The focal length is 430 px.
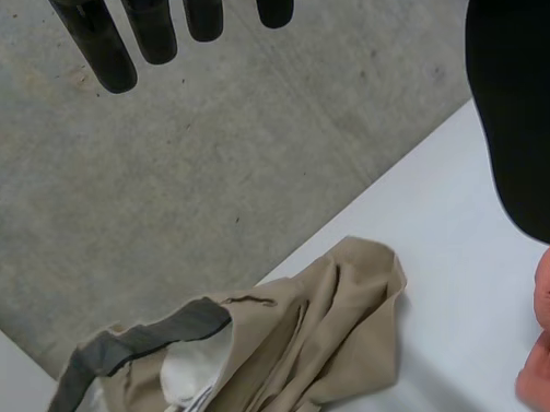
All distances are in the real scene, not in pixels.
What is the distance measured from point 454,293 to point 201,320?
0.684ft

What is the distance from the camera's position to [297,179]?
695 mm

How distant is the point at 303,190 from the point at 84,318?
15.28 inches

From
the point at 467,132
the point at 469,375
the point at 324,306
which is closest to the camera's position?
the point at 469,375

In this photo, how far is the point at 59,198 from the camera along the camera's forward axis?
630mm

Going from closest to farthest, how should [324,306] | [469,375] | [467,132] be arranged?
[469,375], [324,306], [467,132]

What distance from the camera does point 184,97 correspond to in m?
0.645

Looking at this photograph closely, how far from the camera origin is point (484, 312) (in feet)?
1.024

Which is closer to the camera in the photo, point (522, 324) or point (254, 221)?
point (522, 324)

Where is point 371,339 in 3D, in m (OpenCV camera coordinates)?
(0.075, 0.103, 0.335)

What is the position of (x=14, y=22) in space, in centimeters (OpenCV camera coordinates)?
(-35.9, -25.4, 58.8)

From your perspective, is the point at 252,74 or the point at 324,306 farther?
the point at 252,74

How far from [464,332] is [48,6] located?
2.139 ft

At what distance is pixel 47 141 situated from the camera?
61.7cm

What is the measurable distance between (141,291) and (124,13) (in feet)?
1.355

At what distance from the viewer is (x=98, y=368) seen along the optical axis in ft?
1.582

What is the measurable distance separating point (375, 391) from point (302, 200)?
1.342 feet

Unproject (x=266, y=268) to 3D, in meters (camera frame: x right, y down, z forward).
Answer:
(-0.014, 0.101, 0.704)

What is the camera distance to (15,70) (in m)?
0.597

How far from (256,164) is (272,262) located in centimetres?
16.2

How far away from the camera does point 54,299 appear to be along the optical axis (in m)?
0.648

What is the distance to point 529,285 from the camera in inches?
11.92

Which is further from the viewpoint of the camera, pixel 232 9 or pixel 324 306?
pixel 232 9
